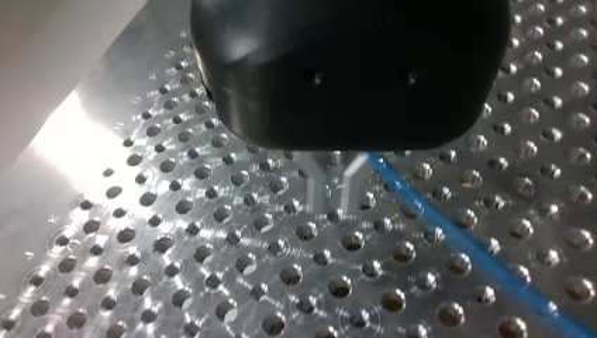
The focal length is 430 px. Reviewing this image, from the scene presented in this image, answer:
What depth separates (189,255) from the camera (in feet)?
0.608

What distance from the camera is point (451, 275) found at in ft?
0.529

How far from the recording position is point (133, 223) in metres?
0.200

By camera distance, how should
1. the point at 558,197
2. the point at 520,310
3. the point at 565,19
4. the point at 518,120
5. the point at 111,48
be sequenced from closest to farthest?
the point at 520,310 → the point at 558,197 → the point at 518,120 → the point at 565,19 → the point at 111,48

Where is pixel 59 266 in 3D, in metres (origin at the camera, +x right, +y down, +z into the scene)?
(-0.110, 0.038, 0.193)

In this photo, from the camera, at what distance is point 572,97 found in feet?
0.648

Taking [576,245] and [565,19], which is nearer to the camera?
[576,245]

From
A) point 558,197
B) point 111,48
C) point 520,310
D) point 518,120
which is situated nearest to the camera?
point 520,310

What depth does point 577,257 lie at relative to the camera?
157mm

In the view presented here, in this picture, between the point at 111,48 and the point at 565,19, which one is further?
the point at 111,48

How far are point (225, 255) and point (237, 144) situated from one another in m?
0.061

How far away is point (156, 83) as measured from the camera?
0.838 feet

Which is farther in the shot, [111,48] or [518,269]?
[111,48]

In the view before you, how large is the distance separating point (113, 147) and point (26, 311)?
0.295 ft

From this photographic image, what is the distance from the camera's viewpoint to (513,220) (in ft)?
0.554

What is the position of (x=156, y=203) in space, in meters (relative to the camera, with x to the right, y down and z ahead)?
(-0.070, 0.010, 0.204)

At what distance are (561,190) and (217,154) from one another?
15.4 cm

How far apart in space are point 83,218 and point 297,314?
11.7 centimetres

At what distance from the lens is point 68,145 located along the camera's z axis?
237mm

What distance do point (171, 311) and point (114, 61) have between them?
0.178 m

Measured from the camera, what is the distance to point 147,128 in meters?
0.235

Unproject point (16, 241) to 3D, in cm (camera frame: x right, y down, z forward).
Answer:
(-13.8, 2.8, 20.6)

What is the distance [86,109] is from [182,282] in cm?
13.6
